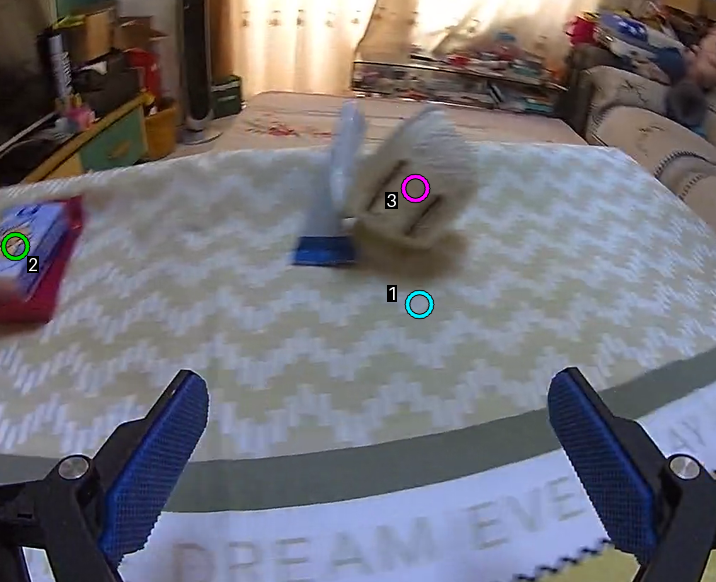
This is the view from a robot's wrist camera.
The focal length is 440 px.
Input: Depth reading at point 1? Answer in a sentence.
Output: I'd say 230 mm.
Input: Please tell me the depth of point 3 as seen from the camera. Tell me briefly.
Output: Approximately 215 mm.
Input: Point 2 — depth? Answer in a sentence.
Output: Its depth is about 197 mm.
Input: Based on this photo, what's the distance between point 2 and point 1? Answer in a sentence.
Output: I get 239 mm.
